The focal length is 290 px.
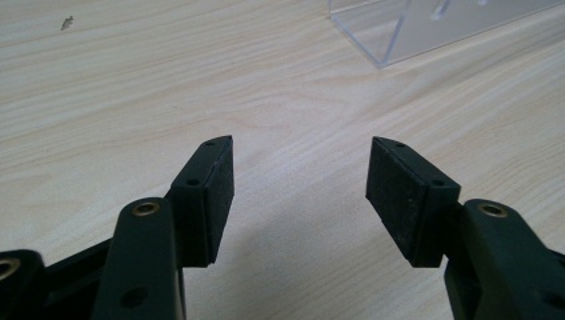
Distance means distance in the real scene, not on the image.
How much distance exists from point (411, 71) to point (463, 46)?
0.056m

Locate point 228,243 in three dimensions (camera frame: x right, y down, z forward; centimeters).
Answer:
(-2.4, 3.7, 12.9)

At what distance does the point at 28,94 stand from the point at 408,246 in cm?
21.6

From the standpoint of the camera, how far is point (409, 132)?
0.168m

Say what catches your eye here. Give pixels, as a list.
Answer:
- clear plastic rack (400,31)

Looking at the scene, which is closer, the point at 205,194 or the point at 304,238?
the point at 205,194

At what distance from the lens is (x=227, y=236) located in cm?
13.1

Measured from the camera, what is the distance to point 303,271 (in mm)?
124

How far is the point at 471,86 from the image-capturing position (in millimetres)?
191

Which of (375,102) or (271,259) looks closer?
(271,259)

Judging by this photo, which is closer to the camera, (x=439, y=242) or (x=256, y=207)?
(x=439, y=242)

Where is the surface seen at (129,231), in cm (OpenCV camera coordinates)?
(-3.2, 1.5, 6.1)

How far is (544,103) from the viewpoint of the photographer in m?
0.186

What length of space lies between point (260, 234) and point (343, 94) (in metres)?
0.102

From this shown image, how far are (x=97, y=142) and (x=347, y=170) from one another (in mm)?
134

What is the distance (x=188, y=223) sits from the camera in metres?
0.074

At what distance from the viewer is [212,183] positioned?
7.6 cm

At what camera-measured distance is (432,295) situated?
0.121 meters
